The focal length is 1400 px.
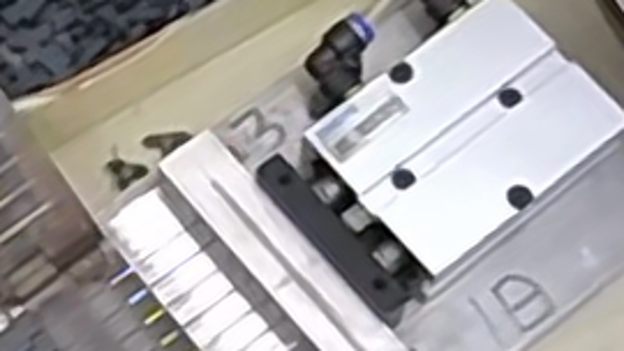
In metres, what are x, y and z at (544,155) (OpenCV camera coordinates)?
(0.071, -0.006, 0.438)

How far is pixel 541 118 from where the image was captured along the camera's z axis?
0.444 m

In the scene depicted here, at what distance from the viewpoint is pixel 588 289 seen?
1.459 feet

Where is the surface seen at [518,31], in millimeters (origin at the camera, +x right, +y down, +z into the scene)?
(65, -46, 453)

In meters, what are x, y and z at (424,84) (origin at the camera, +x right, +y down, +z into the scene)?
(0.035, -0.028, 0.445)

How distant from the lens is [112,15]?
18.50 inches

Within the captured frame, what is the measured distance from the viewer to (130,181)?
1.513ft

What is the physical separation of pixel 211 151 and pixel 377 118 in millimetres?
53

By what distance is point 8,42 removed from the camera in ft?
1.543

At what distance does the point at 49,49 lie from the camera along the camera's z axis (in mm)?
467

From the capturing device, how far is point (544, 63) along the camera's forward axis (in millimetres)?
450

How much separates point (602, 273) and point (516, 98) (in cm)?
6.2

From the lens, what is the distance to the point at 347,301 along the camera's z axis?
419 mm

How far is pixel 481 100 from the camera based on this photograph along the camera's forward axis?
447 millimetres
